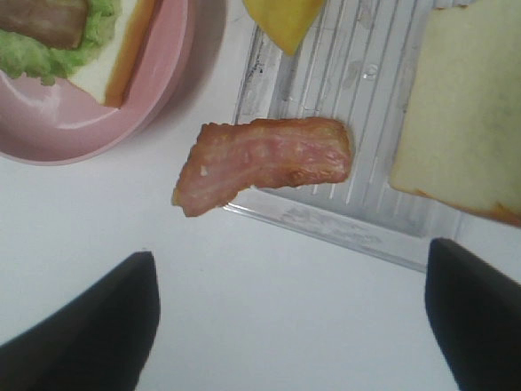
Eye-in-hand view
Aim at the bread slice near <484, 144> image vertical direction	up
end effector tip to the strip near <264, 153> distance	15.4 centimeters
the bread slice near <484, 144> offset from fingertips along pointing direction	7.6 centimeters
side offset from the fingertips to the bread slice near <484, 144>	8.6 centimeters right
